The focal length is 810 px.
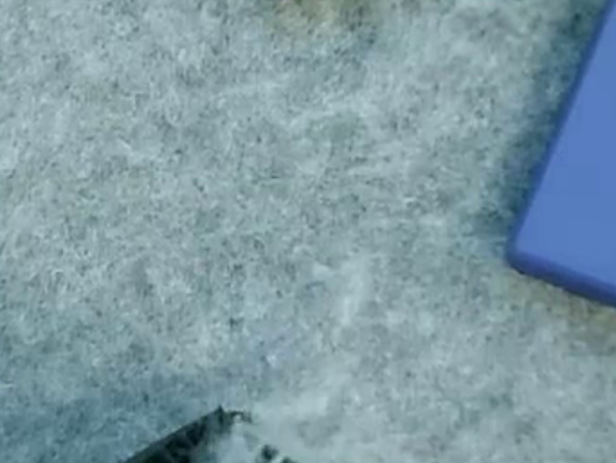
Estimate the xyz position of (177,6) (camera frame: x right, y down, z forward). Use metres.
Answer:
(-0.023, -0.040, 0.147)

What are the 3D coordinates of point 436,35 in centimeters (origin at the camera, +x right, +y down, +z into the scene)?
(2.1, -3.2, 14.1)

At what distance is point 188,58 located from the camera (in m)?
0.145

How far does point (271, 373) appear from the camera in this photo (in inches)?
5.22

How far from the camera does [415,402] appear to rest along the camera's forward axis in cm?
12.9

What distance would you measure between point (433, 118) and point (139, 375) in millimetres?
65

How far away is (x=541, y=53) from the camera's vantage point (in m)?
0.138

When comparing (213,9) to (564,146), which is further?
(213,9)

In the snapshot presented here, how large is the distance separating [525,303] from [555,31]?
44mm

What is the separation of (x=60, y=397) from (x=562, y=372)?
83 mm

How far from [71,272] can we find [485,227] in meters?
0.070

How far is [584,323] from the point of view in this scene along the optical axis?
0.129 m

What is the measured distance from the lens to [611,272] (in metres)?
0.121

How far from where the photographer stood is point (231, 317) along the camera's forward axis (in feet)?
0.444

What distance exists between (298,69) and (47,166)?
4.7 cm

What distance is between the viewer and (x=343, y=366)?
132mm

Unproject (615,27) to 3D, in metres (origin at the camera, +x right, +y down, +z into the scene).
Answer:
(0.045, -0.030, 0.128)

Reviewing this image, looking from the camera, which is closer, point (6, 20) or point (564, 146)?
point (564, 146)

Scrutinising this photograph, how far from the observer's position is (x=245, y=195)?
139 millimetres
